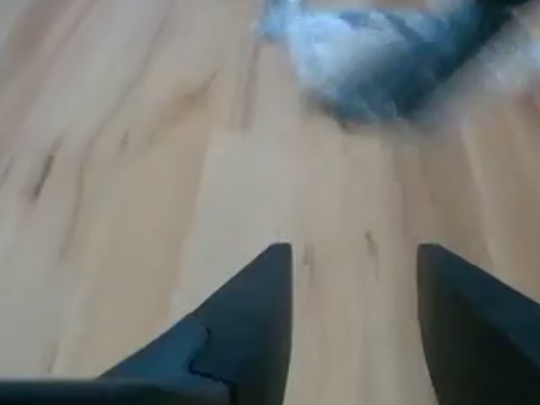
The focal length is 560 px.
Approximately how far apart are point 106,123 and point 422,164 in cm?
17.2

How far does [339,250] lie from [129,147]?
0.127m

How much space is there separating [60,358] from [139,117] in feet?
0.464

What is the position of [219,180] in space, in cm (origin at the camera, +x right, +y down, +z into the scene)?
(-2.4, -1.1, 27.1)

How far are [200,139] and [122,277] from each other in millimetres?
88

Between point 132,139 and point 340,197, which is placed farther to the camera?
point 132,139

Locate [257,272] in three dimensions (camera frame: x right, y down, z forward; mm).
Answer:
(-2, 11, 91)

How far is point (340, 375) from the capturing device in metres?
0.199

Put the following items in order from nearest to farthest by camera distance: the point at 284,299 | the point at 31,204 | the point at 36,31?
the point at 284,299
the point at 31,204
the point at 36,31

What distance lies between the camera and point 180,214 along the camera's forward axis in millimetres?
259

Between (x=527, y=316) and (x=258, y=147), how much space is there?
219 millimetres

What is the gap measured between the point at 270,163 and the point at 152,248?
7.1 centimetres

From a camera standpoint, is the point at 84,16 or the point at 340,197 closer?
the point at 340,197

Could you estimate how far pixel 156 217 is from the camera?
258 millimetres

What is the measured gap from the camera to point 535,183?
0.249 metres

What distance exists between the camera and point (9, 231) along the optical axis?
262 millimetres

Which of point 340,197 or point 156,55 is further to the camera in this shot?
point 156,55

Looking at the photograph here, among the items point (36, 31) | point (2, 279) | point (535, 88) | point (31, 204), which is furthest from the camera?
point (36, 31)

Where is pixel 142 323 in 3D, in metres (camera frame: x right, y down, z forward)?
(-0.049, 0.047, 0.222)

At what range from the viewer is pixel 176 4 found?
1.297 ft

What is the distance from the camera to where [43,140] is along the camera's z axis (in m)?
0.304

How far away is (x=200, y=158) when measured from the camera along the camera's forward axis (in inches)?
11.13

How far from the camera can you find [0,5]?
0.416 m
